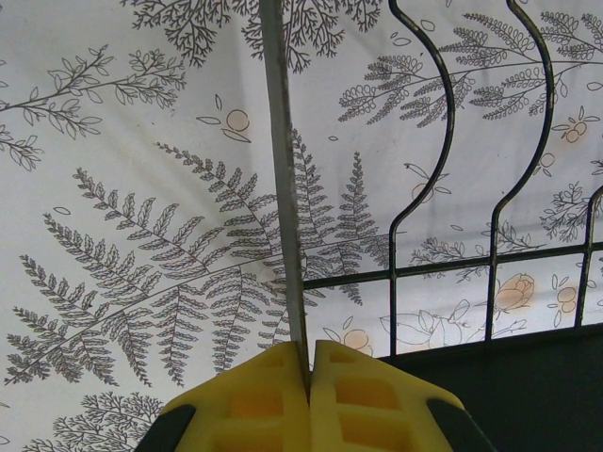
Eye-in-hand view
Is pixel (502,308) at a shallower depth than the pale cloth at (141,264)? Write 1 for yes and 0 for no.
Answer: 0
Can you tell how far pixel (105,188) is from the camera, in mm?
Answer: 125 mm
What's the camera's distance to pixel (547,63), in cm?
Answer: 13.2 cm
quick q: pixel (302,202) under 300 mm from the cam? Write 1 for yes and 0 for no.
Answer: 1
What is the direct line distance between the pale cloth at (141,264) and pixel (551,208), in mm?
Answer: 163 mm
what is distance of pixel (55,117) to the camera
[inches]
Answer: 4.6 in
